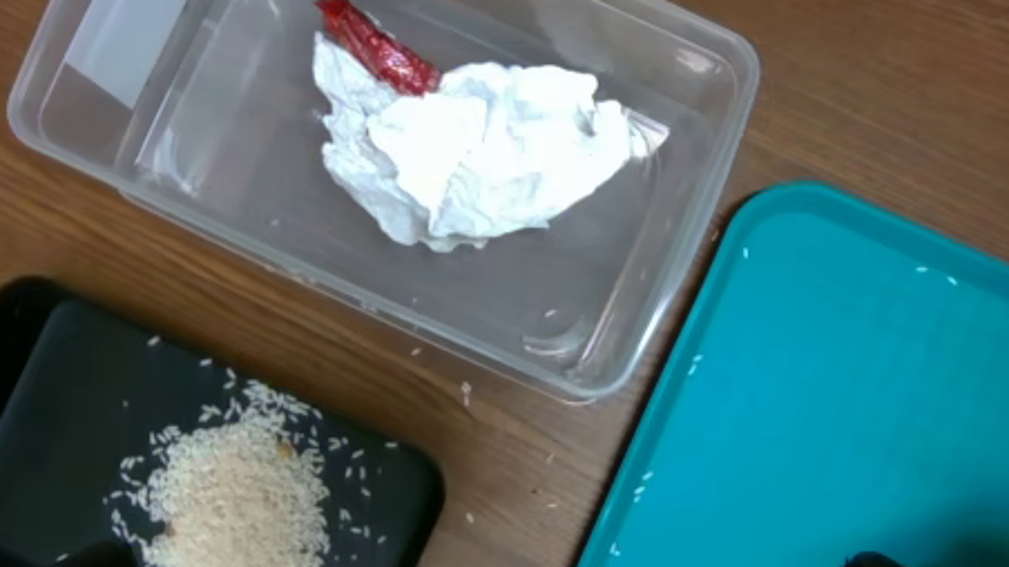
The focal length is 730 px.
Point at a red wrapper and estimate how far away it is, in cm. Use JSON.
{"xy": [371, 41], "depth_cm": 39.7}
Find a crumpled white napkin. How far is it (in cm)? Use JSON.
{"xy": [478, 146], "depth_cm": 39.0}
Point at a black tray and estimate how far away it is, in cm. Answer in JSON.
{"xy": [21, 414], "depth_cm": 42.2}
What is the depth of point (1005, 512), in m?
0.419
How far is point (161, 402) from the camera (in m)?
0.423
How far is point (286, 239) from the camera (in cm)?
42.8
